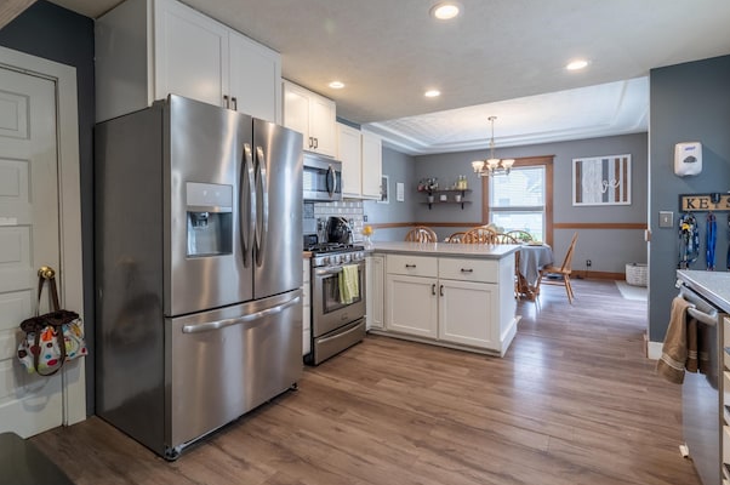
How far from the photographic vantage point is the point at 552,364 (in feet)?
9.82

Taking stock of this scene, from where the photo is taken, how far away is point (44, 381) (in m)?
2.10

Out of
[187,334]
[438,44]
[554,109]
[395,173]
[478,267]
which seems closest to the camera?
[187,334]

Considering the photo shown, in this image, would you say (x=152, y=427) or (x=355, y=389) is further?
(x=355, y=389)

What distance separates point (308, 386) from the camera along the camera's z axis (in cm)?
266

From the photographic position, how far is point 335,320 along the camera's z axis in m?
3.19

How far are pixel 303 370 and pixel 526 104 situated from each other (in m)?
4.37

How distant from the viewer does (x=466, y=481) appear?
1680 millimetres

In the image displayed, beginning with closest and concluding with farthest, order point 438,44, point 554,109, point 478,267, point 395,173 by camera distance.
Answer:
point 438,44
point 478,267
point 554,109
point 395,173

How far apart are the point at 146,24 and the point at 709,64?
401cm

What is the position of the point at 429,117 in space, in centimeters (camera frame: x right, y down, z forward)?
(98, -189, 547)

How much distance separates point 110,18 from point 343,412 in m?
2.69

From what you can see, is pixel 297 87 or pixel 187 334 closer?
pixel 187 334

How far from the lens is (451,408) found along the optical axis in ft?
7.65

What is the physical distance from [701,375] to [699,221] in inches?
85.2

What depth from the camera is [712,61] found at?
2.85 metres

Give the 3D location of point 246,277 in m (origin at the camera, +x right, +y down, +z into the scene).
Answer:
(-0.69, 0.20, 2.15)

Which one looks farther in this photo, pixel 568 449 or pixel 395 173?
pixel 395 173

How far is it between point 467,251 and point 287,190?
1.71 m

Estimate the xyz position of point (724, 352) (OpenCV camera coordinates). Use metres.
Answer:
(1.21, 0.37, 1.23)

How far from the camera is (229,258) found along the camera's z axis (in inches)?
80.9

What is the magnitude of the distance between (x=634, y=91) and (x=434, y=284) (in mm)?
3510

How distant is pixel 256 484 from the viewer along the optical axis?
1682 millimetres
